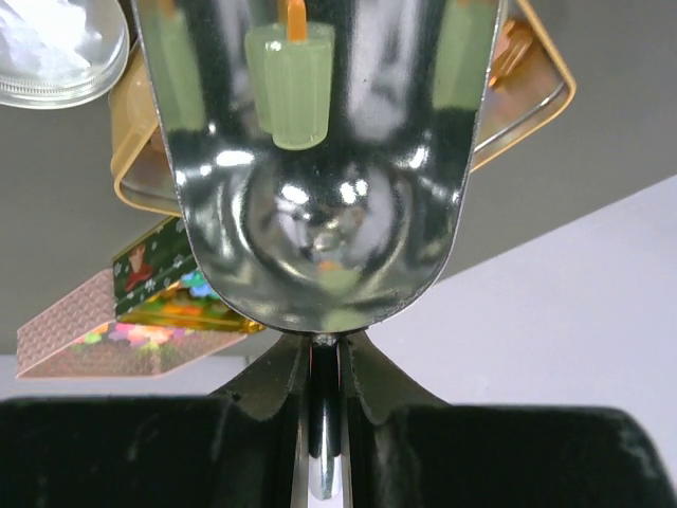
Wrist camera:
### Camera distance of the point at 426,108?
Estimated at 9 cm.

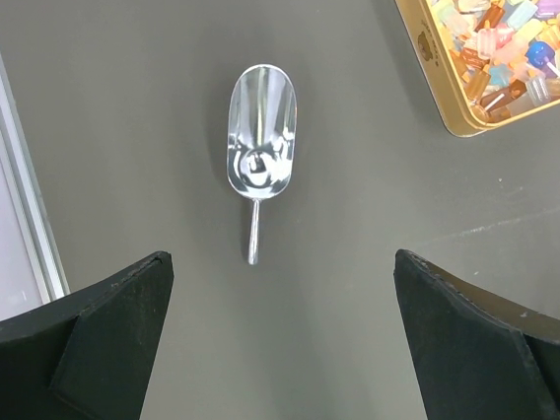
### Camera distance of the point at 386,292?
Estimated at 38 cm.

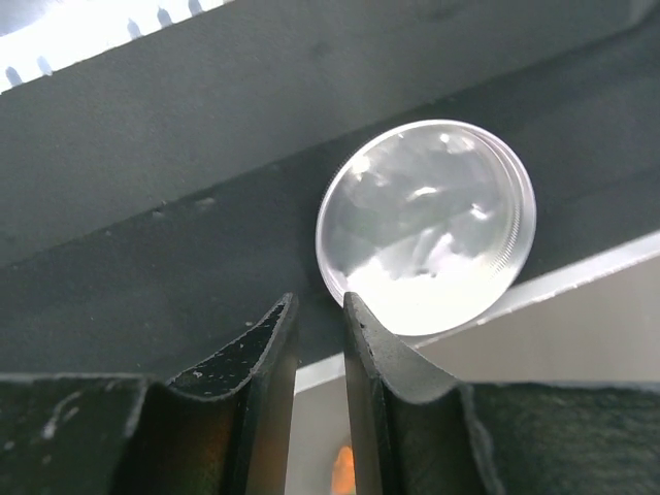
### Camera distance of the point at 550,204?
Estimated at 17 cm.

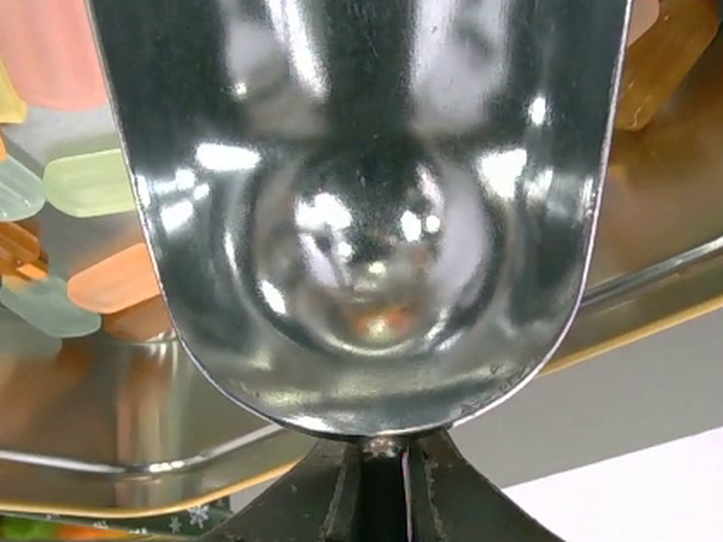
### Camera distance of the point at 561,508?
Estimated at 48 cm.

